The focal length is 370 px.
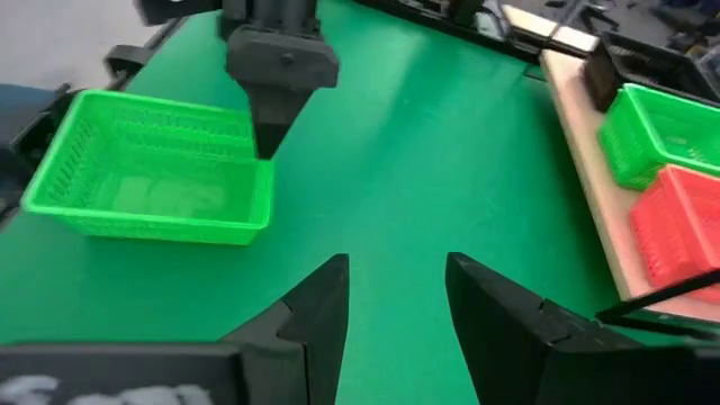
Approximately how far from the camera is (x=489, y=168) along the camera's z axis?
0.44 meters

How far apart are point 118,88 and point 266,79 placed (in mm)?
293

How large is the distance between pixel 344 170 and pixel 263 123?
5.45 inches

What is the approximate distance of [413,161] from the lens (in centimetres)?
41.8

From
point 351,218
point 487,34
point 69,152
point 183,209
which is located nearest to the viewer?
point 69,152

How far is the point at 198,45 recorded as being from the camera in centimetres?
43.8

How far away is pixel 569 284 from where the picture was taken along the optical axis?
1.239 ft

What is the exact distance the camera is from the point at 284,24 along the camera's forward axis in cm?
22.5

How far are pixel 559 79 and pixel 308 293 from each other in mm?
549

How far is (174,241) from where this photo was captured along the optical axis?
303 millimetres

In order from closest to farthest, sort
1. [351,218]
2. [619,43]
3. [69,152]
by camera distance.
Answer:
[69,152] → [351,218] → [619,43]

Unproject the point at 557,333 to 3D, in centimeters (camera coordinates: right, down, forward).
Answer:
(3.3, 2.1, 6.1)

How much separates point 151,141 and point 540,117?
491 millimetres

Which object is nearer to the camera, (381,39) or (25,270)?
(25,270)

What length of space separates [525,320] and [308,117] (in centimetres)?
38.1

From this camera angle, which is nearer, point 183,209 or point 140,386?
point 140,386

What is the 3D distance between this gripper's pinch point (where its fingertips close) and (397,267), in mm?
236

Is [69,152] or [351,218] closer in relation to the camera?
[69,152]

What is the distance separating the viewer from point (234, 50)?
17.9cm

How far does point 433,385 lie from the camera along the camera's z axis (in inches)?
11.49

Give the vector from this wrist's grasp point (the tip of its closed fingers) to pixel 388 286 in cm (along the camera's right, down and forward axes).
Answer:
(1.3, 5.3, 21.9)

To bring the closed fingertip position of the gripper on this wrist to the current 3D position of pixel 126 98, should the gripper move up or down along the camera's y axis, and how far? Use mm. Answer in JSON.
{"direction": "up", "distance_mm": 102}

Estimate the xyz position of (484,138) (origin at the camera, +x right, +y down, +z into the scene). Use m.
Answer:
(0.156, -0.086, 0.468)

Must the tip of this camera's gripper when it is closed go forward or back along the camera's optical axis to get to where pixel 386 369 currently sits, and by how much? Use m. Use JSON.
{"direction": "forward", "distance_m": 0.181}

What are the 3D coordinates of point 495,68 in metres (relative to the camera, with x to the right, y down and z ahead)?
(0.207, -0.214, 0.565)

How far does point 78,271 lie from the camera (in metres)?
0.27

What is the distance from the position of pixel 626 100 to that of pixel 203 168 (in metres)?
0.45
